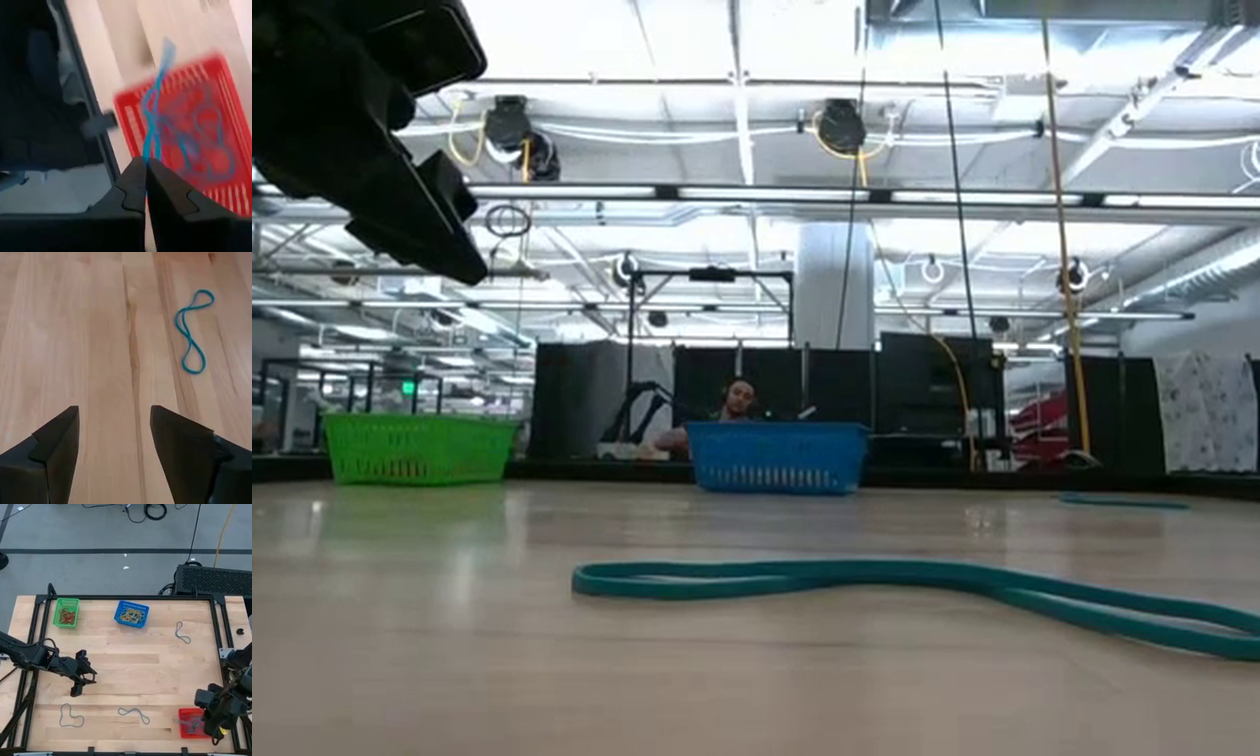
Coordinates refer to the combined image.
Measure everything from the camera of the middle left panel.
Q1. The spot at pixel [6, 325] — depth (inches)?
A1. Approx. 9.3 inches.

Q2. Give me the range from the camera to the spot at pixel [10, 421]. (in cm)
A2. Approx. 19.3 centimetres.

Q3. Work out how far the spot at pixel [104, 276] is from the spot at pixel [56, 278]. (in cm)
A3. Approx. 6.4 centimetres.

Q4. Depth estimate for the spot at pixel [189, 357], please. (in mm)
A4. Approx. 276 millimetres.

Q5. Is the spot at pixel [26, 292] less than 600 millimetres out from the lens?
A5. Yes.

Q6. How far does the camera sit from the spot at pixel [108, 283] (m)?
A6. Approx. 0.300 metres.

